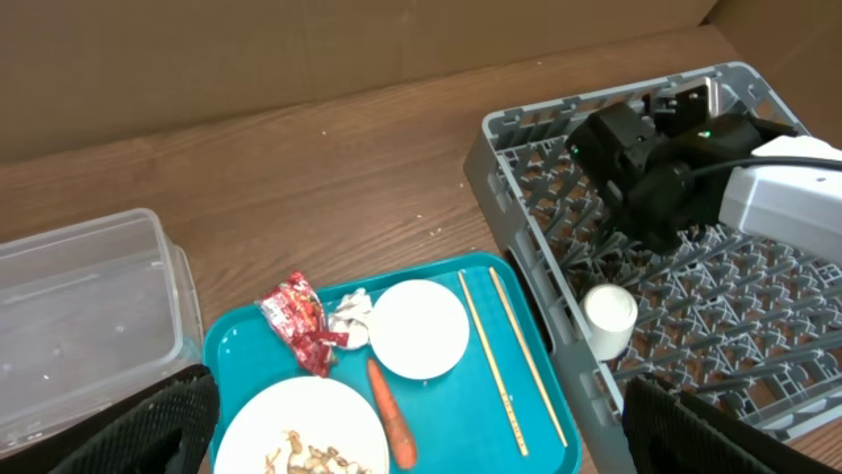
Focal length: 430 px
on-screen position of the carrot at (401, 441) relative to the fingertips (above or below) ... below
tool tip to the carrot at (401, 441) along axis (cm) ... 26
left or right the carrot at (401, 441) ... left
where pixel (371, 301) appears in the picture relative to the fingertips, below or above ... above
